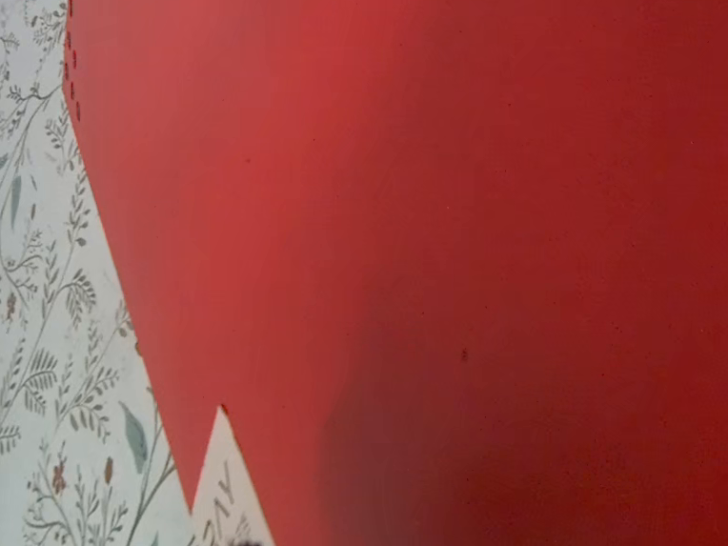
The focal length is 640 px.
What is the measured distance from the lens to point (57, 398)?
1.074 ft

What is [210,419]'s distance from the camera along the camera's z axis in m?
0.182

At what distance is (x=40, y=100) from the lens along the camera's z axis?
0.392 metres

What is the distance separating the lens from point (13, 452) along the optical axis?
358mm

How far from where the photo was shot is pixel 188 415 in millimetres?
195

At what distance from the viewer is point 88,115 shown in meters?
0.275

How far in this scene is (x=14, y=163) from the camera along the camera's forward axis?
1.340ft

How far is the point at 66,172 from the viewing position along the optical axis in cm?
35.4
